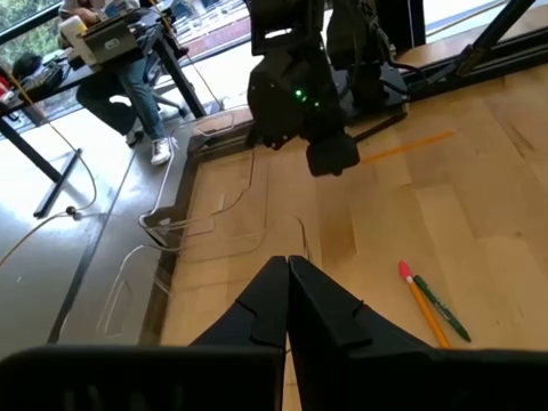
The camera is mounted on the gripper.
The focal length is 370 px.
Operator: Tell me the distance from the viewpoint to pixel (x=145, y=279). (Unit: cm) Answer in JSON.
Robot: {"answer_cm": 56.2}
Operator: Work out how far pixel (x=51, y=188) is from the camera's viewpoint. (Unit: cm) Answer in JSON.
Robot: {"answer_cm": 292.3}
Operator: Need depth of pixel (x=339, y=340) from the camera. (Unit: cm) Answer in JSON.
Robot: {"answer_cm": 6.2}
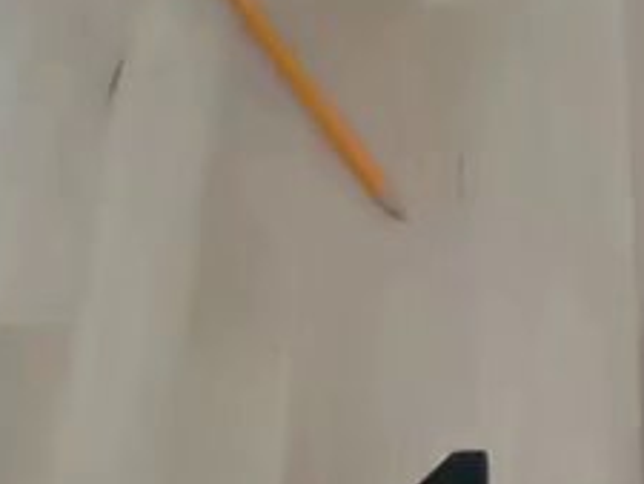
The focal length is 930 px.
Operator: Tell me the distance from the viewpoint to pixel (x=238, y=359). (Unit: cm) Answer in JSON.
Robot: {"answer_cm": 39.1}
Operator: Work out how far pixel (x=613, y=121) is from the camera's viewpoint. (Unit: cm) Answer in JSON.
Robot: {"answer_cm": 40.6}
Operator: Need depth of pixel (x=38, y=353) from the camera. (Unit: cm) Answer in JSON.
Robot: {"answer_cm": 41.2}
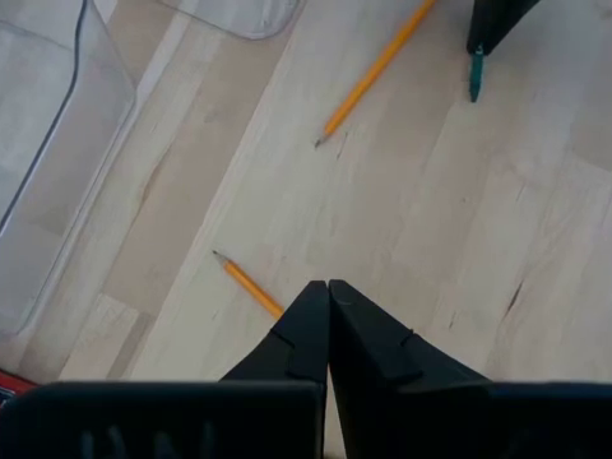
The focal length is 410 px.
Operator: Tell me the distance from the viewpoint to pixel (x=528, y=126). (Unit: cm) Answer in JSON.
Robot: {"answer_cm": 33.5}
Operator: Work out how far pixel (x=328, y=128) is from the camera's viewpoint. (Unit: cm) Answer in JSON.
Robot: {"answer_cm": 32.5}
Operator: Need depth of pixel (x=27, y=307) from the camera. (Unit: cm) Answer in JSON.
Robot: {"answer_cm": 29.3}
